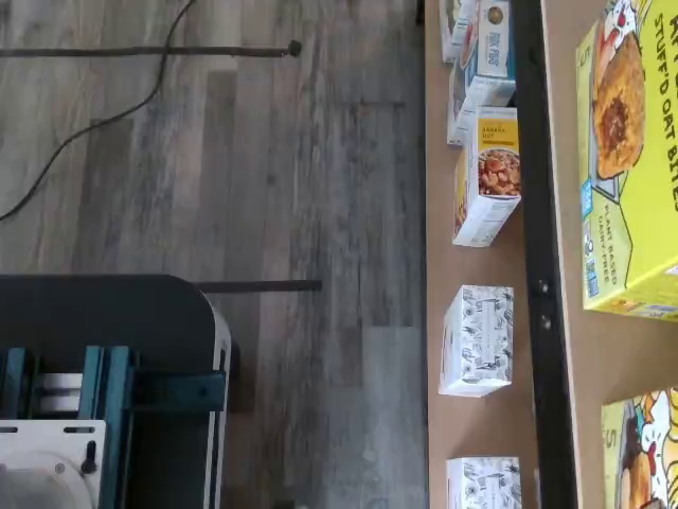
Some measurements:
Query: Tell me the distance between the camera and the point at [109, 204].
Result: roughly 1.16m
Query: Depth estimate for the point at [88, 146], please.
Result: roughly 1.22m
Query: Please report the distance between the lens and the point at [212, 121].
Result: roughly 1.23m
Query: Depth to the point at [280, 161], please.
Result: roughly 1.21m
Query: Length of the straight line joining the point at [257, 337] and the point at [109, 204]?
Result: roughly 0.37m
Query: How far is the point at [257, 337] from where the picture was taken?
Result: roughly 1.09m
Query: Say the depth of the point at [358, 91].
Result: roughly 1.25m
